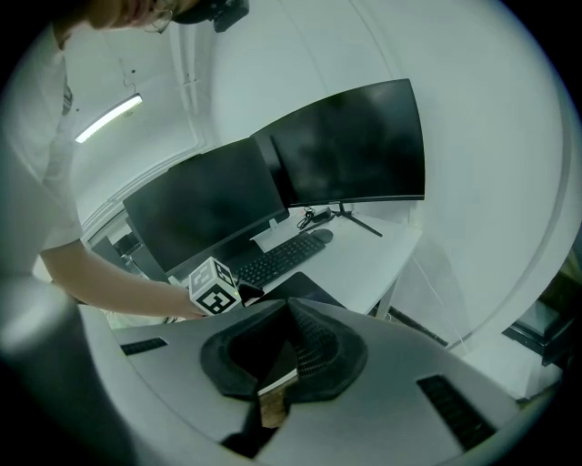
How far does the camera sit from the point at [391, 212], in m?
0.487
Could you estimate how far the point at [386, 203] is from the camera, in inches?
19.0
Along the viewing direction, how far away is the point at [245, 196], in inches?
19.0
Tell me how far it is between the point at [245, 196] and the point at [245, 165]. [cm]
11.3
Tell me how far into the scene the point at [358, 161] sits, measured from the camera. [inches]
15.1
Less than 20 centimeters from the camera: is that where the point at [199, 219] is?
No.
